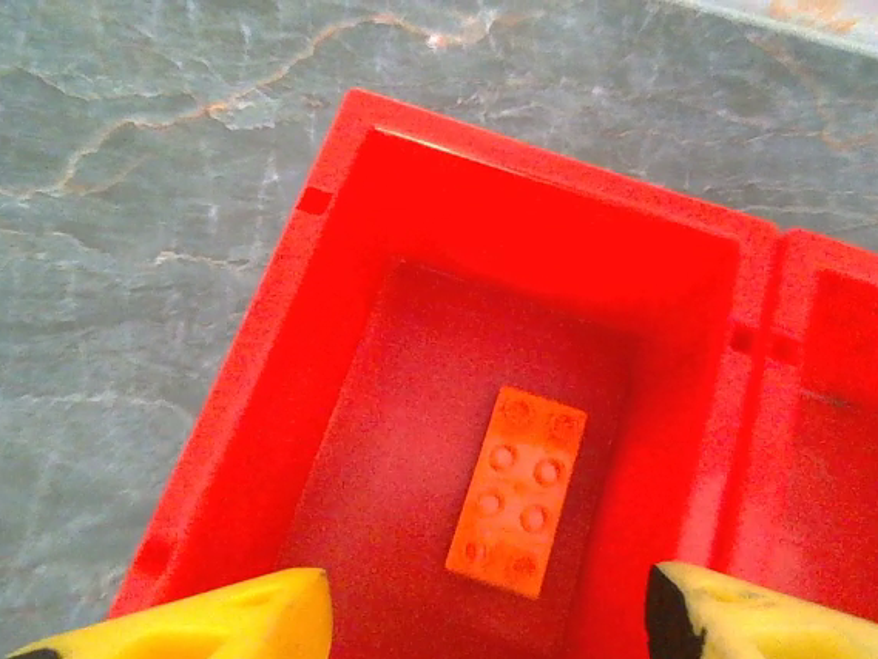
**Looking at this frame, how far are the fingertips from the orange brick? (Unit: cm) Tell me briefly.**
roughly 10.8 cm

